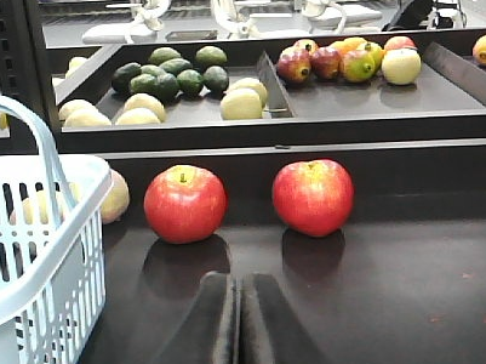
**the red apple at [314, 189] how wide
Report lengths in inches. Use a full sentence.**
The breadth of the red apple at [314, 189] is about 3.7 inches.

